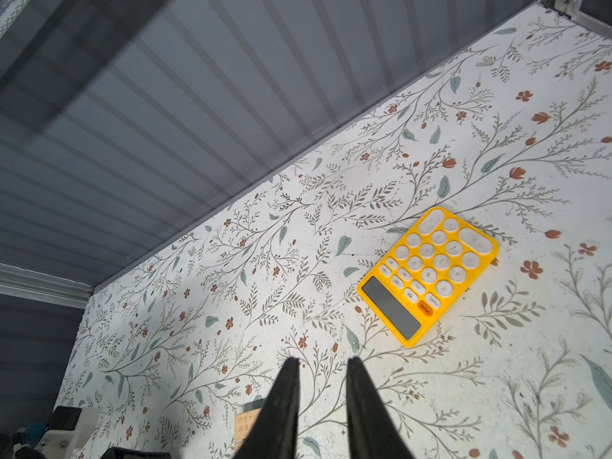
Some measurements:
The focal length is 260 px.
> Measure the yellow calculator for me, longest side. Round it.
14 cm
> Please report the distance between the lens and the yellow calculator. Round it.
28 cm
